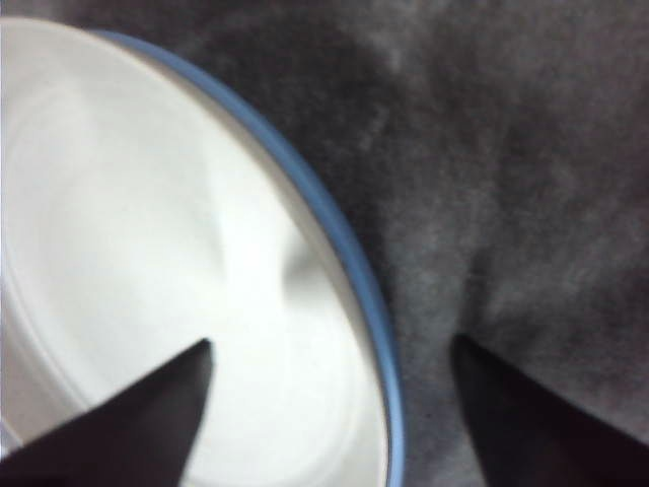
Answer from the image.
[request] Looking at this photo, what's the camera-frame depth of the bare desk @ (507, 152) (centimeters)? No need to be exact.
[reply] 10 cm
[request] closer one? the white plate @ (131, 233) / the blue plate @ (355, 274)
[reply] the blue plate
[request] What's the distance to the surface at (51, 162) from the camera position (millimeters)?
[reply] 165 mm
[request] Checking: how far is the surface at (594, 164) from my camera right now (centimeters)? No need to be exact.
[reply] 10 cm
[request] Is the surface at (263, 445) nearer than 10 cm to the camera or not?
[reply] no
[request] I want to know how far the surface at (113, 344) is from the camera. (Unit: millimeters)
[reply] 198 mm
